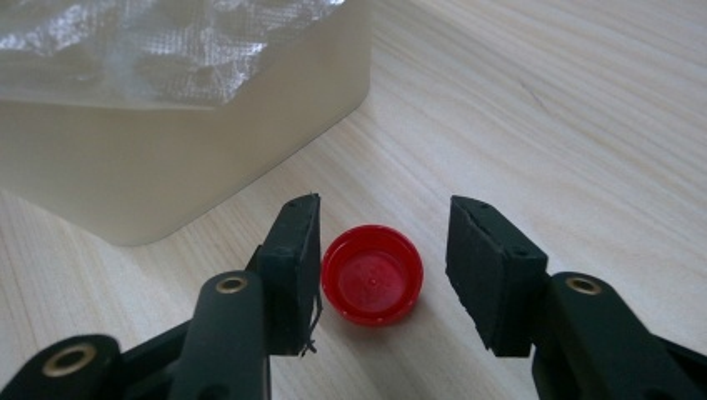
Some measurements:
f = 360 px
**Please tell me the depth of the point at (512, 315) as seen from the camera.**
0.072 m

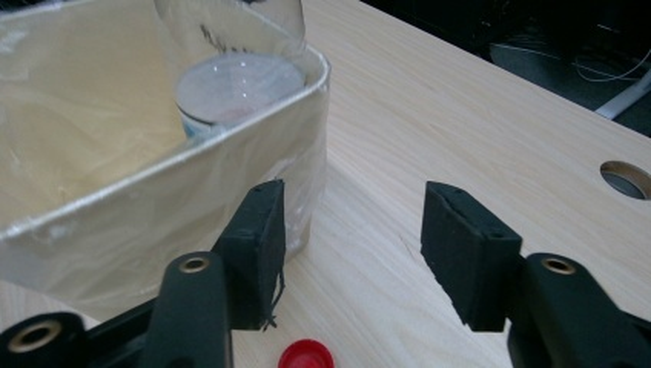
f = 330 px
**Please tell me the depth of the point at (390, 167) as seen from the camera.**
0.314 m

